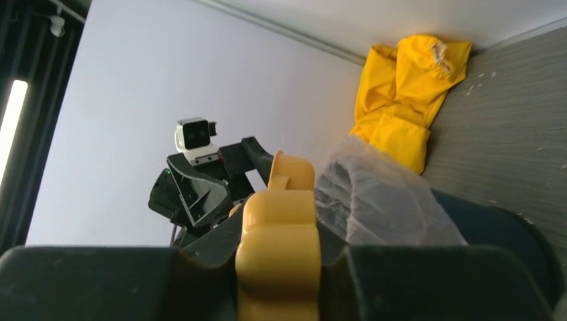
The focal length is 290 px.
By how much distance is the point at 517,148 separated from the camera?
1.434ft

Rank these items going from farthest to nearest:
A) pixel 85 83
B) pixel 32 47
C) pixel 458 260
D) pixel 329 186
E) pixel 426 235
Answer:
pixel 32 47 > pixel 85 83 > pixel 329 186 > pixel 426 235 > pixel 458 260

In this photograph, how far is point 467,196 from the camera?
503 mm

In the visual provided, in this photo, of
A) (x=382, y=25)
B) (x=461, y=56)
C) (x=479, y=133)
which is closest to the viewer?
(x=479, y=133)

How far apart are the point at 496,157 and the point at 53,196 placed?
3.559 ft

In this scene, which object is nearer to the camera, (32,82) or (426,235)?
(426,235)

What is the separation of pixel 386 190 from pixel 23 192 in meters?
2.87

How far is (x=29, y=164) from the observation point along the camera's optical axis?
7.452 ft

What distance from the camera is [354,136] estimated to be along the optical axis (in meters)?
0.43

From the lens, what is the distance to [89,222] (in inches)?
33.57

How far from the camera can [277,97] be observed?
0.87m

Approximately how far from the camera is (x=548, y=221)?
1.192 feet

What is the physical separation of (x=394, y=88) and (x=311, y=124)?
10.07 inches

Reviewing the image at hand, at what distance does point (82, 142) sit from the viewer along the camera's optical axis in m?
0.83

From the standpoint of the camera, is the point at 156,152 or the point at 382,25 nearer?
the point at 382,25

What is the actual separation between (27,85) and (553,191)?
9.289 feet

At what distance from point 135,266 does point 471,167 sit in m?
0.60

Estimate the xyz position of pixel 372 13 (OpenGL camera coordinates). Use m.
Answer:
(0.201, 0.329, -0.627)

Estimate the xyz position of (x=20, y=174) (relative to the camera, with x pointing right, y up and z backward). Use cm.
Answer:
(-203.5, -8.3, -224.1)

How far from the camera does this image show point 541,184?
0.39 m

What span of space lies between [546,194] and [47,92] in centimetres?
303.5

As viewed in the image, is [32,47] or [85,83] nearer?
[85,83]

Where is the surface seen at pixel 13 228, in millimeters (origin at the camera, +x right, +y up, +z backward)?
(-2066, -496, -2215)
